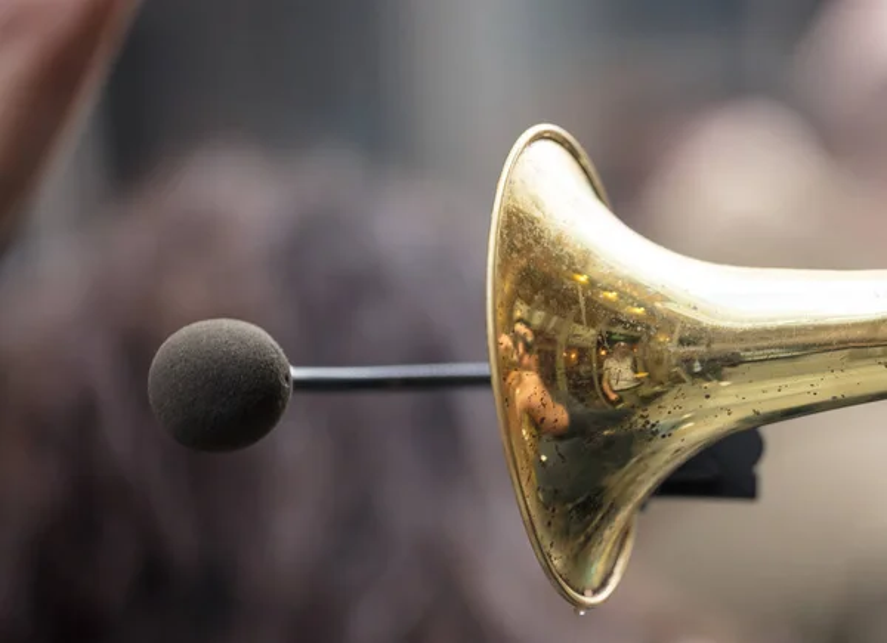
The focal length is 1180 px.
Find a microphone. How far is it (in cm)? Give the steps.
Location: (263, 382)
Edges: (153, 368), (756, 461)
Apparent size = √((756 - 153)² + (461 - 368)²) = 610 px
True size ≈ 14.9 cm
Depth = focal length · true size / apparent size = 1180 · 14.9 / 610 = 28.8 cm
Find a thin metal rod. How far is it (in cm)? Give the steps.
Location: (391, 377)
Edges: (293, 379), (488, 374)
Apparent size = √((488 - 293)² + (379 - 374)²) = 195 px
True size ≈ 5.1 cm
Depth = focal length · true size / apparent size = 1180 · 5.1 / 195 = 30.9 cm
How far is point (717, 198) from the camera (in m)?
0.381
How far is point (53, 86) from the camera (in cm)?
38.2
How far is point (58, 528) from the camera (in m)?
0.378
